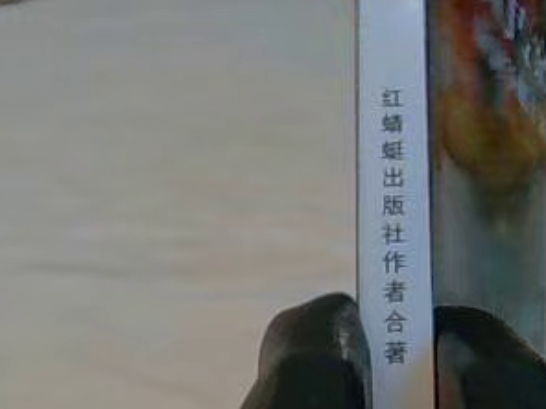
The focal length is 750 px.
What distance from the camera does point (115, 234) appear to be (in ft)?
1.677

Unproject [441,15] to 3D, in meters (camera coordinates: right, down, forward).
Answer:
(0.027, -0.030, 0.119)

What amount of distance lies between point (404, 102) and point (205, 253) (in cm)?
39.5

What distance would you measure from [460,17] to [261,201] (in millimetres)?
423

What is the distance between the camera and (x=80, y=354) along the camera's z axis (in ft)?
1.331

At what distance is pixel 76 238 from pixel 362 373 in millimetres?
450

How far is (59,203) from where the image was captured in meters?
0.550

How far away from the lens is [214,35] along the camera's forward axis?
2.842 ft

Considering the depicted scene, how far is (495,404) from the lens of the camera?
0.071 m

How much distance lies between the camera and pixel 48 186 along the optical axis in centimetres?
57.3

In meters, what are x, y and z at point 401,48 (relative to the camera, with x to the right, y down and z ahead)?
(0.017, -0.021, 0.101)

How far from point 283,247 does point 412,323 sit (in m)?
0.400

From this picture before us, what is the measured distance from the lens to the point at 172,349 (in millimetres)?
405

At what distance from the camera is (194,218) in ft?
1.720

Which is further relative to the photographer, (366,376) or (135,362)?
(135,362)

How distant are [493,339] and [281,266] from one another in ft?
1.272

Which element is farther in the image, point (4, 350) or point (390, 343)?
point (4, 350)

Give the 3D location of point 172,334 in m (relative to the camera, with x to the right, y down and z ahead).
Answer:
(-0.055, 0.072, 0.416)

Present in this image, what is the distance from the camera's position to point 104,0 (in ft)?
3.254

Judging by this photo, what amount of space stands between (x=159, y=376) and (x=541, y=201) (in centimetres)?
28.6

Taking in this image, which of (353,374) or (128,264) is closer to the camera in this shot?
(353,374)
